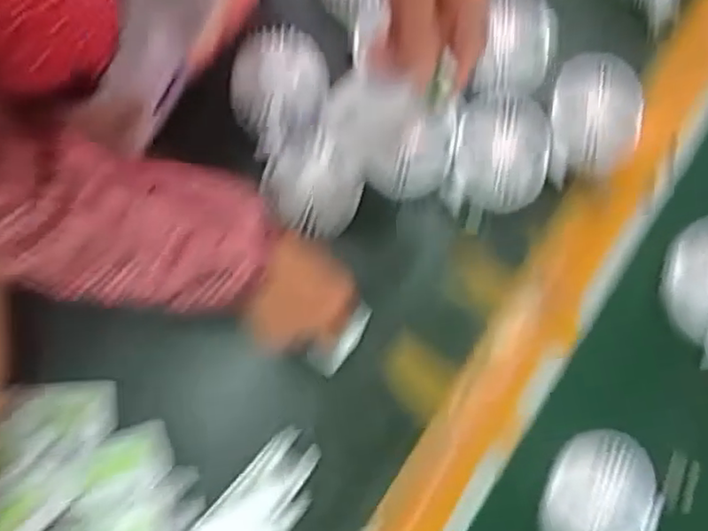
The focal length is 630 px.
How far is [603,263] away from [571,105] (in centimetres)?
15.7

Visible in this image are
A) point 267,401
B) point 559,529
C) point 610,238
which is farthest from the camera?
point 267,401

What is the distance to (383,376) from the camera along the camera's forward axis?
1.916ft

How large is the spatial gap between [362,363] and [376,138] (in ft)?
0.682

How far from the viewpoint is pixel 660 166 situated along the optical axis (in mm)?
608

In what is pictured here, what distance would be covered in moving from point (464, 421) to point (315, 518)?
0.158 m

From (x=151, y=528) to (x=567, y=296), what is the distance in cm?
41.5

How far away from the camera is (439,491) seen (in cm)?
55.1

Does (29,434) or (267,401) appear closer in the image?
(29,434)

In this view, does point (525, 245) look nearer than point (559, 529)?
No

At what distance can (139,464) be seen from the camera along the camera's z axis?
0.542 m

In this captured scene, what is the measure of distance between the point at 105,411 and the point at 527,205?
419 mm

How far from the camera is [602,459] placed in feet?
1.717

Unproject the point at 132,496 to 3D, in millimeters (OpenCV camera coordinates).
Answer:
(-182, 192, 533)

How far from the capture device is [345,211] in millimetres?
566

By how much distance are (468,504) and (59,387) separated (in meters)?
0.359

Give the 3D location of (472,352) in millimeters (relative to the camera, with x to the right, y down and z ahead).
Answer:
(114, 83, 588)

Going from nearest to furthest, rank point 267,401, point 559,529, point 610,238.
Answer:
point 559,529
point 610,238
point 267,401

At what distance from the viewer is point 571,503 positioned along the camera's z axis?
521mm

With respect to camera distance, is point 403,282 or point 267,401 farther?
point 267,401

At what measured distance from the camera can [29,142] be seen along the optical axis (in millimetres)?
368

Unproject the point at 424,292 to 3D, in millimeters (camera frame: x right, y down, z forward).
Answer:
(69, 26, 593)

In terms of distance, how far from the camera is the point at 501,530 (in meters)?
0.795
